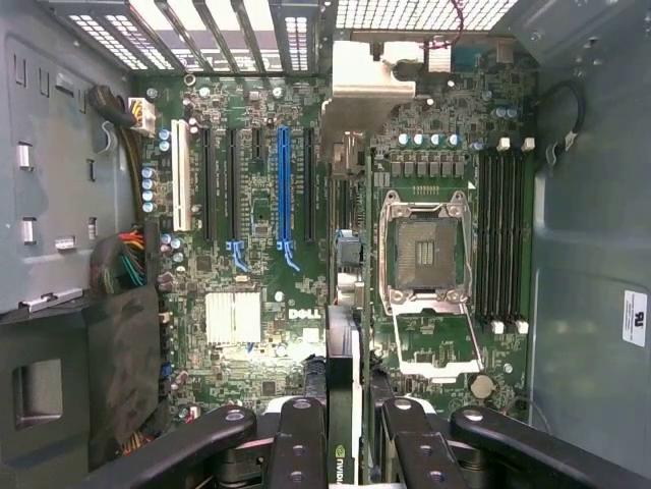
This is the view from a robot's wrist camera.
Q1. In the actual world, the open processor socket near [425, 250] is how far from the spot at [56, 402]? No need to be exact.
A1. 267 mm.

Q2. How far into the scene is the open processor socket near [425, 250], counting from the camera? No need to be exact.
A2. 331 mm.

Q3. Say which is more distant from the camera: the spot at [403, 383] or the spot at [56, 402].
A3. The spot at [403, 383].

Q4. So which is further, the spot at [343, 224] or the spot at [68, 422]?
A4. The spot at [343, 224].

